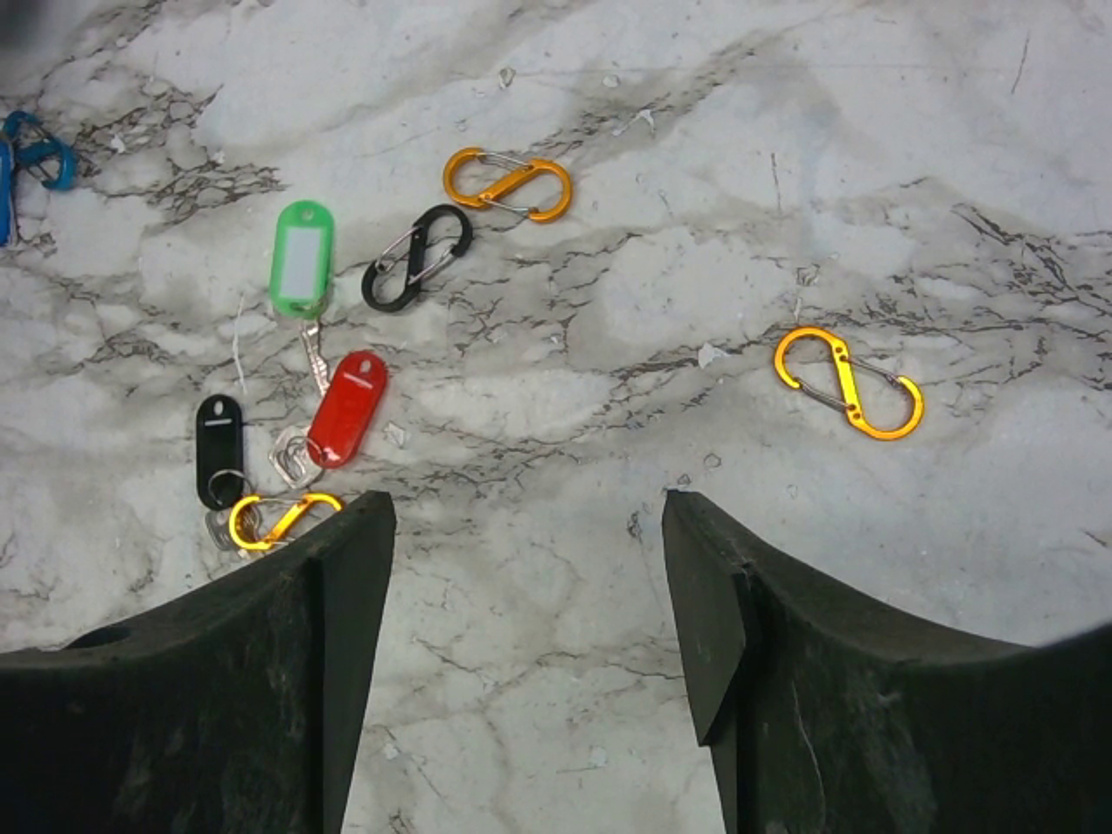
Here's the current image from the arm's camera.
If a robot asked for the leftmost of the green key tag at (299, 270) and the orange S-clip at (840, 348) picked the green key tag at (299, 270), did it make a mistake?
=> no
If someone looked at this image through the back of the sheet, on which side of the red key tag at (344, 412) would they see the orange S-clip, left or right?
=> left
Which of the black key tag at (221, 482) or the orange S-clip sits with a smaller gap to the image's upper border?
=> the orange S-clip
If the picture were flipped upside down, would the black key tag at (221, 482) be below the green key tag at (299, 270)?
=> no
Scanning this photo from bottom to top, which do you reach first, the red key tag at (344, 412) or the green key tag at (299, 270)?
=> the red key tag
